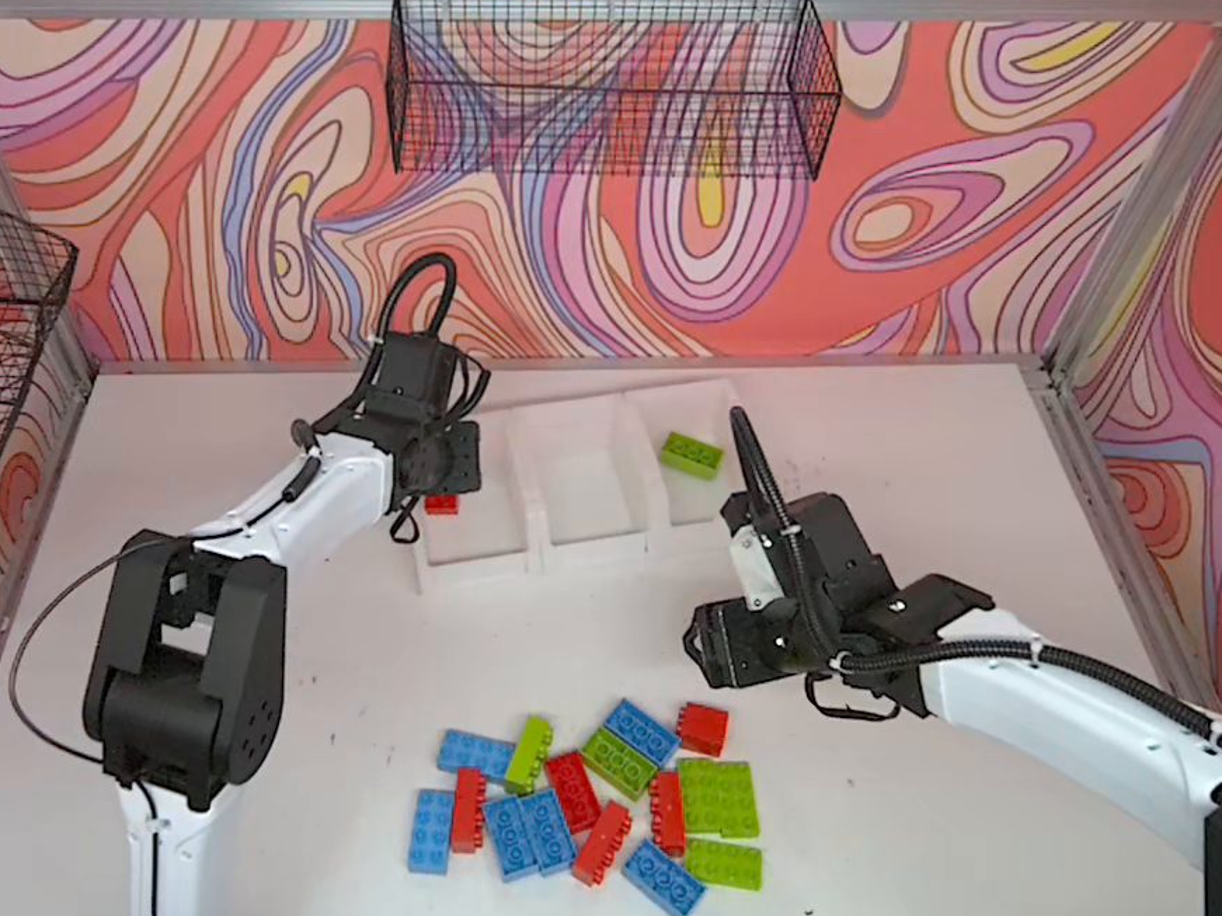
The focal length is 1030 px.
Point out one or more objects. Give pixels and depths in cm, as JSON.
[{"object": "small red lego brick", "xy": [699, 727], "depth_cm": 92.8}, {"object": "blue lego brick", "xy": [648, 737], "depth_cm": 91.8}, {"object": "blue lego brick", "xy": [490, 756], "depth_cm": 90.8}, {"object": "green lego brick narrow", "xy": [536, 732], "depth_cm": 91.0}, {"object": "green lego brick", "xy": [714, 864], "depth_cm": 85.2}, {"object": "red lego brick", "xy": [596, 846], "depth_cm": 84.8}]
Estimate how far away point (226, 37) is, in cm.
97.7
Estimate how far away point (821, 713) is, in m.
0.750
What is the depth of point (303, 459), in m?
0.677
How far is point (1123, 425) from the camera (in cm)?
118.5
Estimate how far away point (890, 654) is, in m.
0.632
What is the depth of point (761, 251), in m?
1.182
